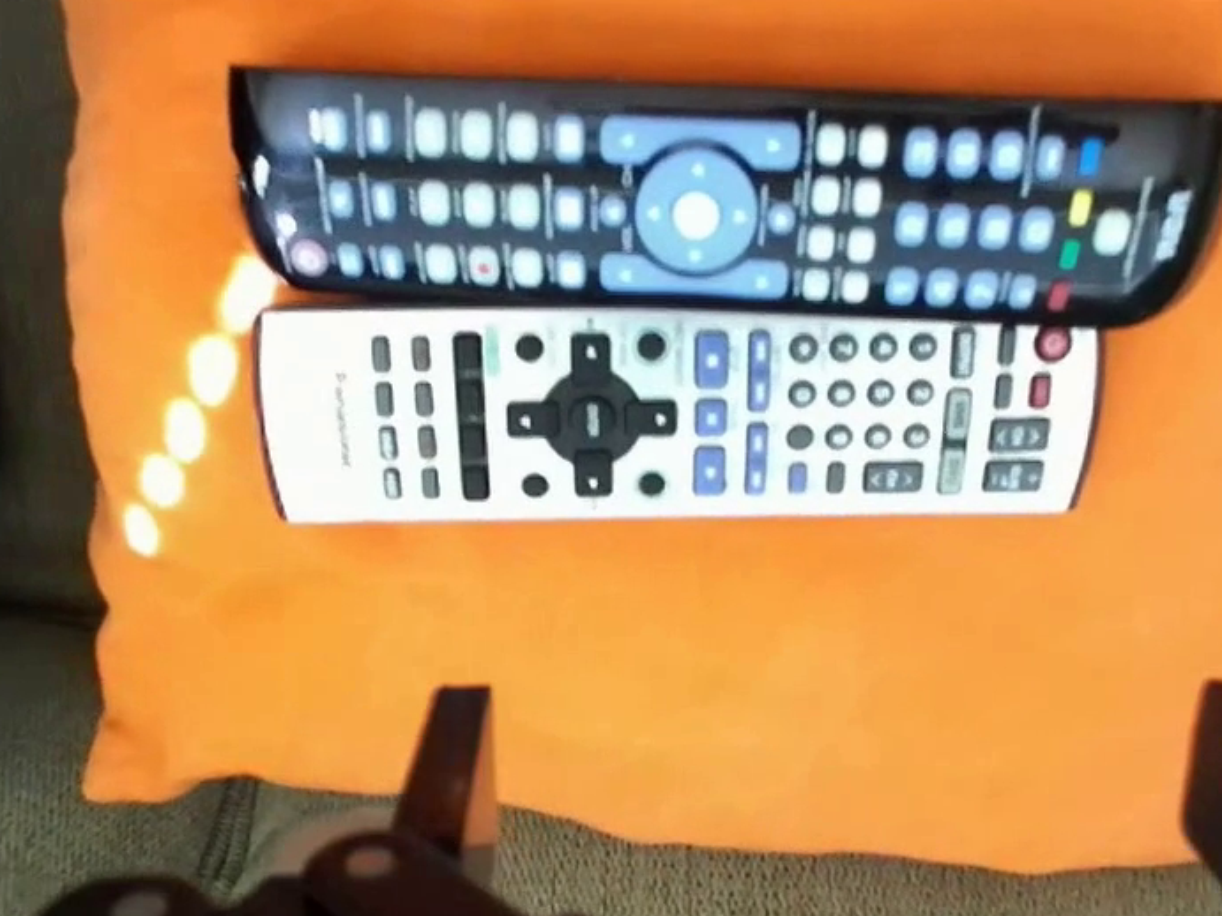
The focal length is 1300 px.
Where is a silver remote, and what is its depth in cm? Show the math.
Position in the image: (687, 411)
Edges: (257, 415), (1092, 415)
Size in the image = 1092 - 257 = 835 px
Real size ~ 19.8 cm
Depth = focal length * real size / size in the image = 1300 * 19.8 / 835 = 30.8 cm
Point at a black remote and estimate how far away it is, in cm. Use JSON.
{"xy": [702, 209], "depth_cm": 27.9}
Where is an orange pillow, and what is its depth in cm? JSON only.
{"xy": [754, 660], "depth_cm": 34.7}
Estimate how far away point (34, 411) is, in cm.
52.2
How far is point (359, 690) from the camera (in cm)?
36.4
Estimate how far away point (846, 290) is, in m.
0.285
